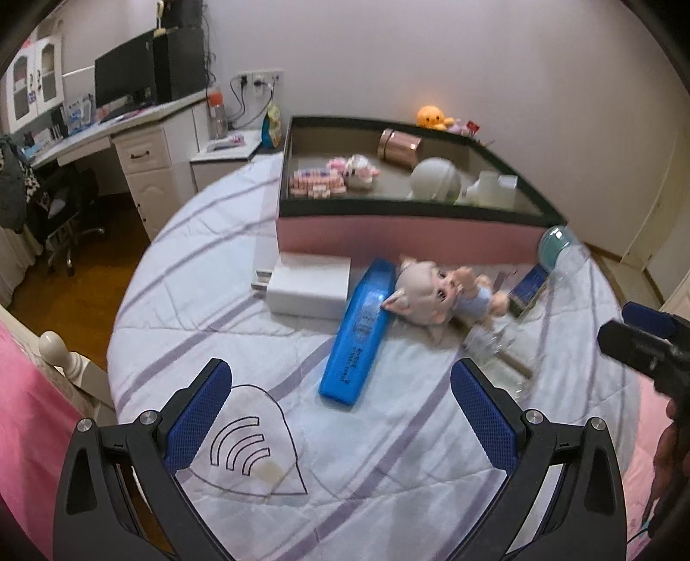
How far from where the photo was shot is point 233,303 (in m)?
0.17

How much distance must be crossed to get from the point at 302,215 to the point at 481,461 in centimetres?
18.6

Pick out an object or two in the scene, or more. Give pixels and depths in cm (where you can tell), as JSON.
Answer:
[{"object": "white charger", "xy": [308, 285], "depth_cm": 16.1}, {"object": "monitor", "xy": [129, 82]}, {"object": "pig doll", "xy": [435, 294], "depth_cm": 15.2}, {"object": "pink-sided box", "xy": [405, 235], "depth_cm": 18.6}, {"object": "copper can", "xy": [399, 146], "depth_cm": 30.9}, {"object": "blue case", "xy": [360, 332], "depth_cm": 15.0}]

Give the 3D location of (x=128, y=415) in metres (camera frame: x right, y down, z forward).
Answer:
(-0.124, 0.078, 0.106)

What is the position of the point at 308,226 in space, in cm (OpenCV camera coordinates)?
(-1.9, -3.7, 17.0)

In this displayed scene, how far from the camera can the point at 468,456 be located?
0.11m

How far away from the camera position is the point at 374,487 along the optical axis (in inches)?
3.97

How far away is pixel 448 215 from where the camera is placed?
177 mm

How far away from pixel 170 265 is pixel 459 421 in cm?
23.4

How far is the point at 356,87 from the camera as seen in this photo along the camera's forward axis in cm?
106.8

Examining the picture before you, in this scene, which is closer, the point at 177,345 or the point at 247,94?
the point at 177,345

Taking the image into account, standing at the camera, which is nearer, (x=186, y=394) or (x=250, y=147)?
(x=186, y=394)

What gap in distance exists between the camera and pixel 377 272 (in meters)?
0.18

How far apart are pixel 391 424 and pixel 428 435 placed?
2.2 centimetres

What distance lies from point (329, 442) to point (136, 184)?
4.294 feet

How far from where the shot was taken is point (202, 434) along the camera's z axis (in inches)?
3.01

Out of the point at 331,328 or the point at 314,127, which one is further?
the point at 314,127

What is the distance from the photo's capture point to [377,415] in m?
0.13
